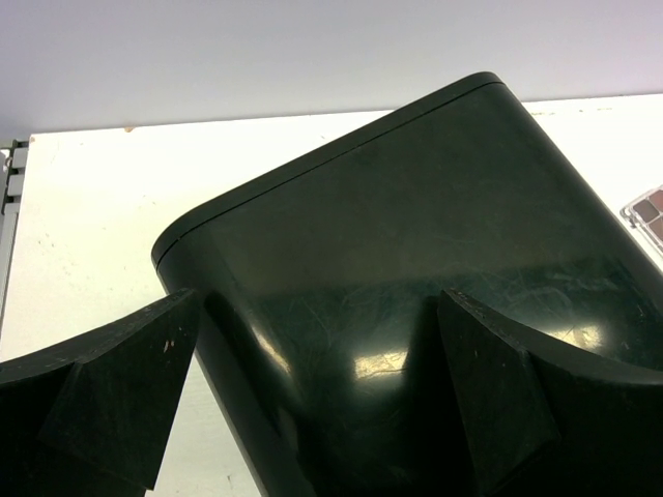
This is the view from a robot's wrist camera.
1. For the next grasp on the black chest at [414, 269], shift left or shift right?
right
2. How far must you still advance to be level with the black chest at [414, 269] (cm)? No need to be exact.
1 cm
